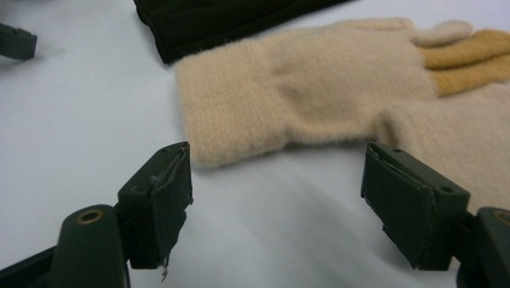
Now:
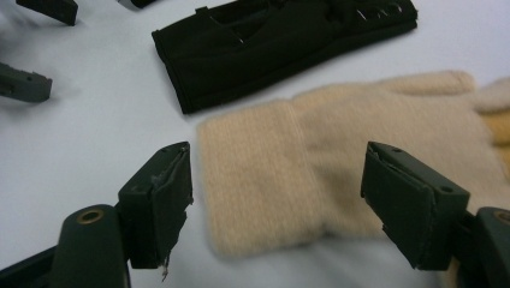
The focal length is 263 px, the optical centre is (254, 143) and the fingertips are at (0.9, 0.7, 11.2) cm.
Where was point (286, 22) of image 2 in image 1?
out of view
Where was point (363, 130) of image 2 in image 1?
[318, 53]
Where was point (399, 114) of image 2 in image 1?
[348, 41]
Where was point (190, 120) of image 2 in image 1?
[170, 68]
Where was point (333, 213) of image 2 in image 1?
[295, 120]
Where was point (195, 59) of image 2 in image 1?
[173, 13]
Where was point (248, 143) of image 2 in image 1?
[221, 73]
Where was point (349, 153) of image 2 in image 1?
[306, 71]
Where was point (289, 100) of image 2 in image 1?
[256, 39]
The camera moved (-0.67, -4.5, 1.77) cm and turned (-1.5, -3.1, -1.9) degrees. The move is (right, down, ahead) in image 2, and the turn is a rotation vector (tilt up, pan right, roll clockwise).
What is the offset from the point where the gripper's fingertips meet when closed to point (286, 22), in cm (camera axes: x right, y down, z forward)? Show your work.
In image 1: out of view, so can't triangulate
Depth by eye ≈ 17.9 cm
Right of the camera = (x − centre x) × depth ÷ focal length = (286 − 254) × 17.9 ÷ 263 = 2.2 cm
Down from the camera = (y − centre y) × depth ÷ focal length = (22 − 143) × 17.9 ÷ 263 = -8.2 cm
Offset = (right, down, depth) − fingertips = (2.2, -8.2, 17.9) − (0.9, 0.7, 11.2) = (1.3, -8.9, 6.7) cm
Would the fingertips close on that exact spot? no
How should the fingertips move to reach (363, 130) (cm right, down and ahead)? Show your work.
In image 1: (318, 53)
Lens distortion: small
With the camera's turn undone = (318, 53) rotated by (1.5, 3.1, 1.9) degrees = (337, 46)
Shift in y = 46 − 130 = -84 px
Pixels from centre = 46 − 143 = -97 px
Depth = (focal length × move down − pixels from centre × move ahead) ÷ shift = (263 × (-4.5) − (-97) × 1.77) ÷ (-84) = (-1183.5 − (-171.69)) ÷ (-84) = -1011.81 ÷ (-84) = 12.0 cm
Right of the camera = (x − centre x) × depth ÷ focal length = (363 − 254) × 12.0 ÷ 263 = 5.0 cm
Down from the camera = (y − centre y) × depth ÷ focal length = (130 − 143) × 12.0 ÷ 263 = -0.6 cm
Offset = (right, down, depth) − fingertips = (5.0, -0.6, 12.0) − (0.9, 0.7, 11.2) = (4.1, -1.3, 0.8) cm
Would the fingertips close on that exact spot? maybe
